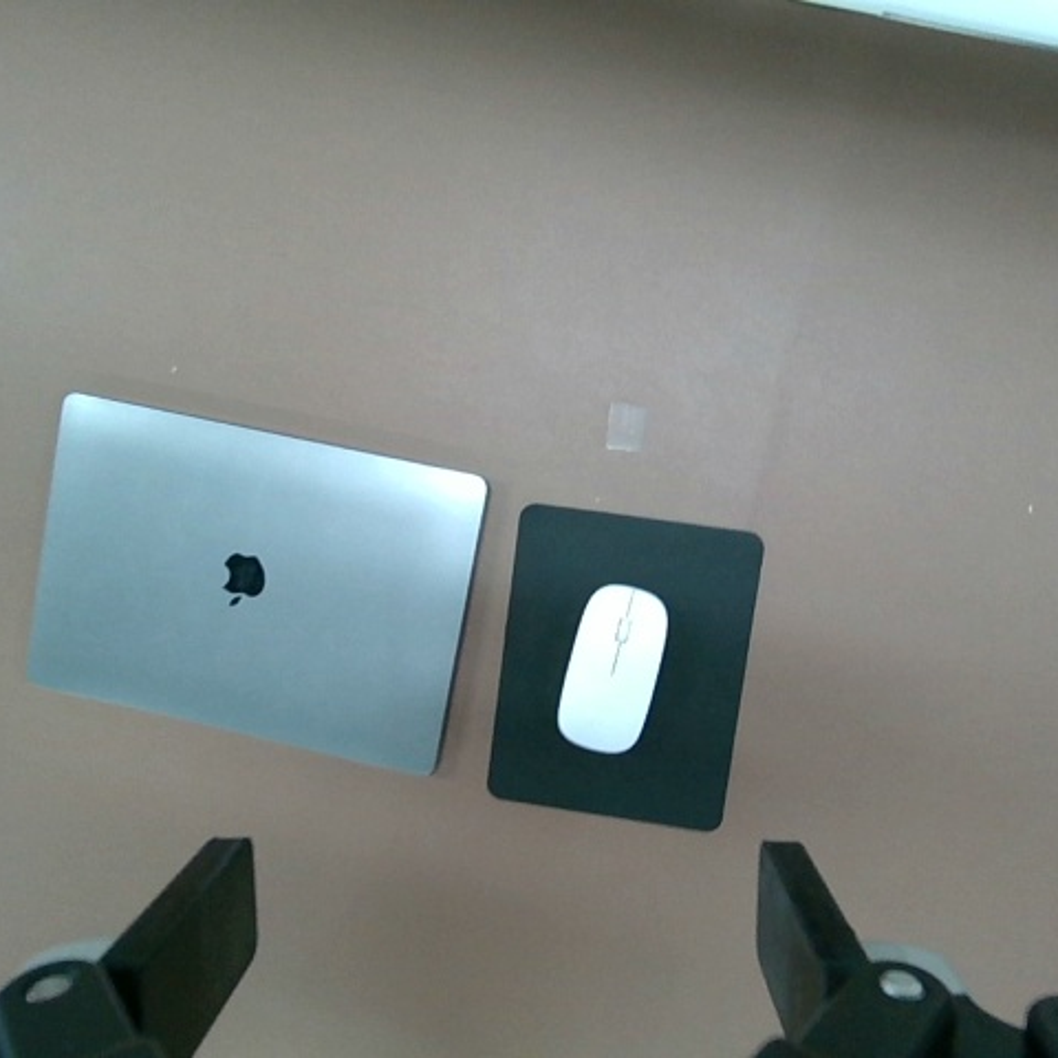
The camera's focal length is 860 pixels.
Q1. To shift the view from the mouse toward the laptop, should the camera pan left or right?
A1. left

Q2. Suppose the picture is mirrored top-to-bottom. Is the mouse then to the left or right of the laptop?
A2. right

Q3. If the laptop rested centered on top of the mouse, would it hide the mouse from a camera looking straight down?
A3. yes

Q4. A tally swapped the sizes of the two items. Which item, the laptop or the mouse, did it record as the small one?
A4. the laptop

